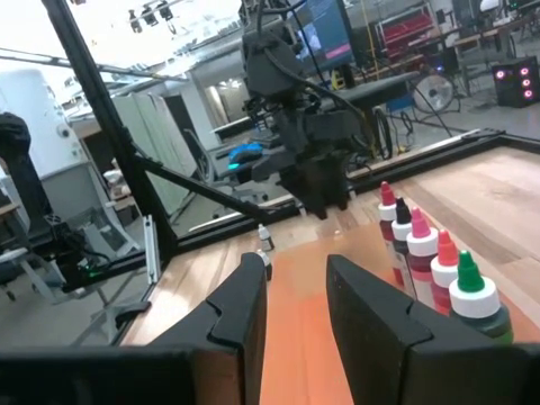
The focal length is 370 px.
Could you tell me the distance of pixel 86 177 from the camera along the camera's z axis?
7.387 ft

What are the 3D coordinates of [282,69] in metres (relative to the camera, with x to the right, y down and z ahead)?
(0.014, -0.152, 0.419)

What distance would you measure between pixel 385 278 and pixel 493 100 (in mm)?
4769

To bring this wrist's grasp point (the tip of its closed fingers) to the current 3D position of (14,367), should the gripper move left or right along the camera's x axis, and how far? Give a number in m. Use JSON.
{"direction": "left", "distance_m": 0.033}

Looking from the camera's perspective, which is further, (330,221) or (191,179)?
(191,179)

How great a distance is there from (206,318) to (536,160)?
0.71 m

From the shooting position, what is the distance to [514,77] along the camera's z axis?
146.38 inches

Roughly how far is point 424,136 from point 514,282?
3.64 meters

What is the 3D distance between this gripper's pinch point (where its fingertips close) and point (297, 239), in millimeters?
558

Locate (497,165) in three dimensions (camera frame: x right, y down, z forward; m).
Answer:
(0.399, -0.064, 0.647)

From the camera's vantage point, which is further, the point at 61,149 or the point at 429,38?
the point at 429,38

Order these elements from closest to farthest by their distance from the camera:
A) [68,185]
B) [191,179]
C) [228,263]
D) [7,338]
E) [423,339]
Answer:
[423,339] < [228,263] < [191,179] < [68,185] < [7,338]

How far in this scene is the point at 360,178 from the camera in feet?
2.62

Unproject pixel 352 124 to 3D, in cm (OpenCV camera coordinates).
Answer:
(10.2, -9.7, 45.7)

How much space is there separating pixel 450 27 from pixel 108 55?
4.25 meters

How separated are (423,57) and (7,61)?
4.57m

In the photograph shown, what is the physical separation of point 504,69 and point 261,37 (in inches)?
169.62

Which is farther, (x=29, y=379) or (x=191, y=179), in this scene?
(x=191, y=179)

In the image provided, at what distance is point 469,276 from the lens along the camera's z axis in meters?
0.23

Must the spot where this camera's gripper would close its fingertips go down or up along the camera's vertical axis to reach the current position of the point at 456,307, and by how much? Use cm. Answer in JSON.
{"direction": "down", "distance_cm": 4.8}

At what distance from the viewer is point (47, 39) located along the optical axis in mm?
3835

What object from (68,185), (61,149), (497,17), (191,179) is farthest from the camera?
(497,17)

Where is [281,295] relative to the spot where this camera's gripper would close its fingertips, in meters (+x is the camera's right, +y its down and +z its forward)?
(0.008, 0.108, 0.392)

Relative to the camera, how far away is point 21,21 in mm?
3562

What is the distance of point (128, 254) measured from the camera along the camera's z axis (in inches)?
34.24

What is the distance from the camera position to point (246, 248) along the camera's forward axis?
0.71 meters

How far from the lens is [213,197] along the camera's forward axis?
2.552 ft
